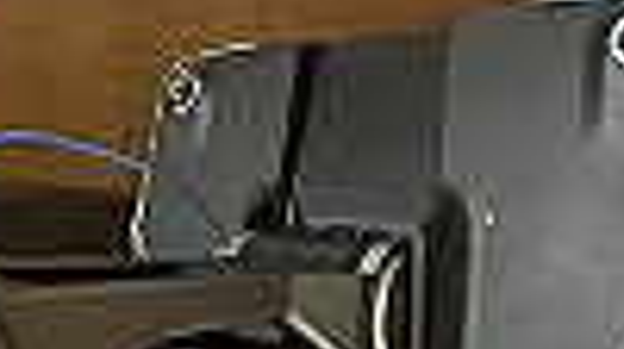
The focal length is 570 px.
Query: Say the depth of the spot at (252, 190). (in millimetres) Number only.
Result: 664
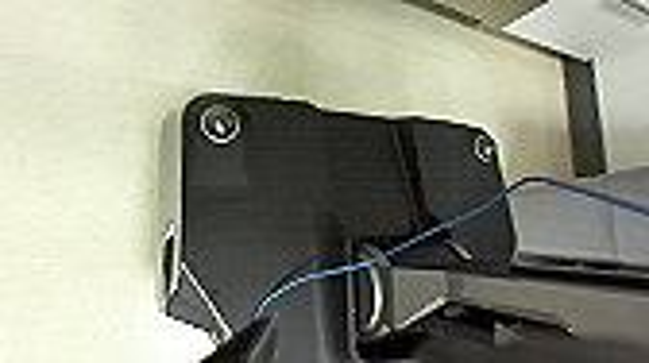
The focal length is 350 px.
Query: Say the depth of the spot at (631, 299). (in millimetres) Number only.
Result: 248
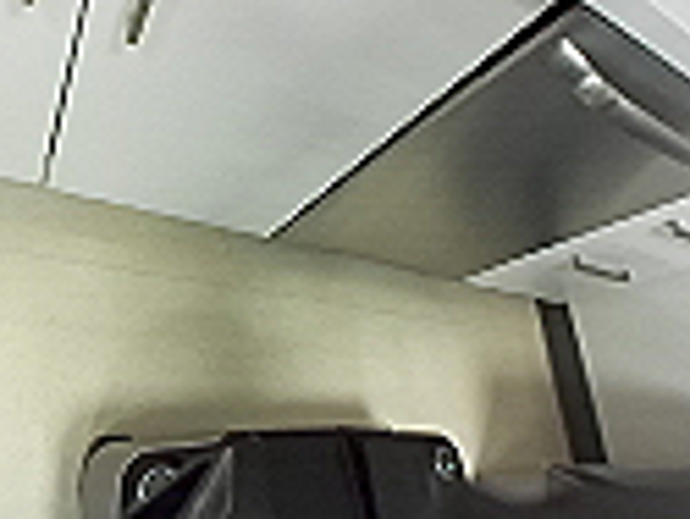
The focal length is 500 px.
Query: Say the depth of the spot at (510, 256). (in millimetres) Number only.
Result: 1294
